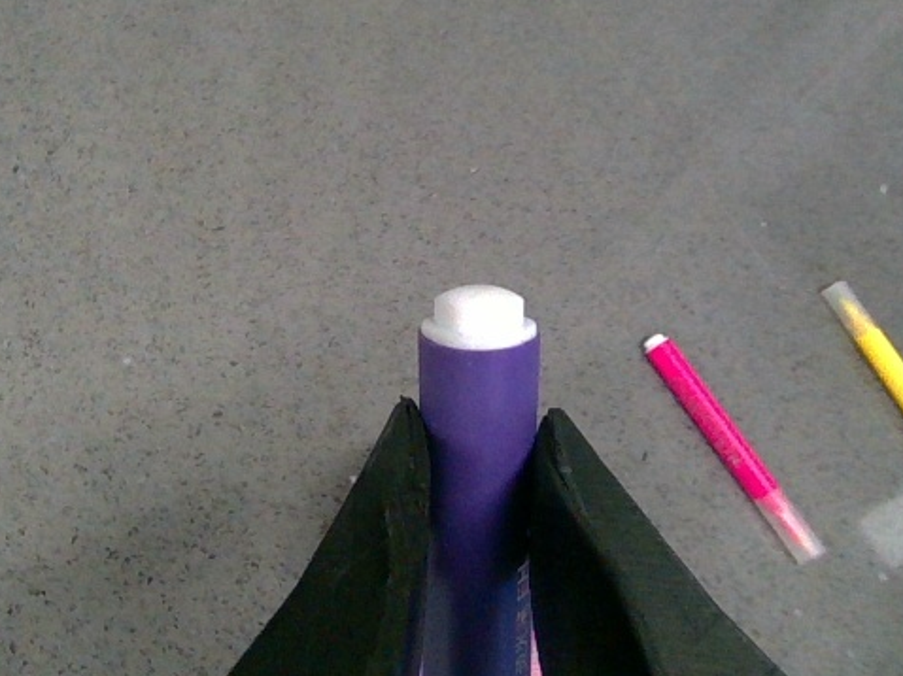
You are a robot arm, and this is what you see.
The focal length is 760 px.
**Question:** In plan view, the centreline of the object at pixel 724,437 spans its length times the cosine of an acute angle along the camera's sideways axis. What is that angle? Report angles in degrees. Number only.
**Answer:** 55

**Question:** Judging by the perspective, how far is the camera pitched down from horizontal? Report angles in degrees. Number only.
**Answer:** 57

